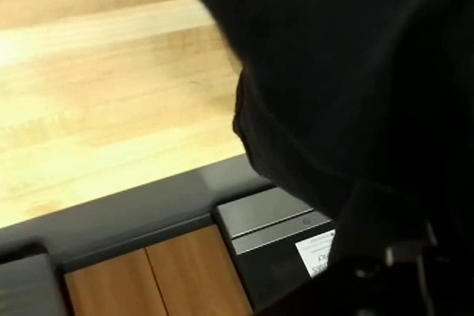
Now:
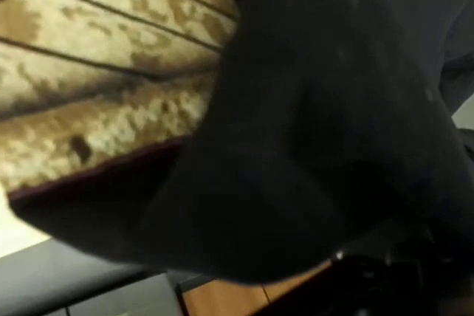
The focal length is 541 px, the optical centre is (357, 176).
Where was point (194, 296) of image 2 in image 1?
[77, 278]
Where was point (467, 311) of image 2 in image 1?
on the gripper
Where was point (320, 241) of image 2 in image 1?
moved
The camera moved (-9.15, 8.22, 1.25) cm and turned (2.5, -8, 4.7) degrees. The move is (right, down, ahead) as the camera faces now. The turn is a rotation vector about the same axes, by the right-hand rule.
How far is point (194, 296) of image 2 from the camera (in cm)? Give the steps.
In image 1: (77, 278)
Lens distortion: small
Without the rotation = (77, 278) rotated by (-2.5, 8, -4.7) degrees = (174, 315)
Parallax in x = 174 − 194 = -20 px
Pixels from centre = 174 − 357 = -183 px
Depth = (focal length × move right − pixels from centre × move ahead) / parallax = (541 × (-9.15) − (-183) × 1.25) / (-20) = (-4950.15 − (-228.75)) / (-20) = -4721.4 / (-20) = 236.1 cm
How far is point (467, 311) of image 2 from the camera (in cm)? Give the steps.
In image 1: it moves with the camera, so can't triangulate
Depth by eye ≈ 9.8 cm
